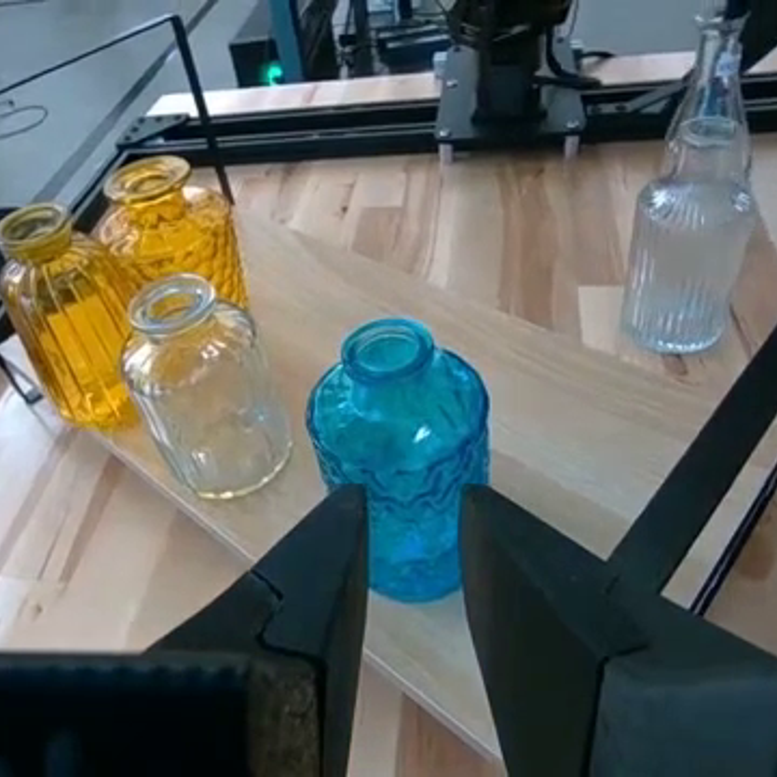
[INFO] remaining stroke from the fingertips to the amber vase @ 63,283: 22.7 centimetres
[INFO] the amber vase @ 63,283 horizontal side vs hand: left
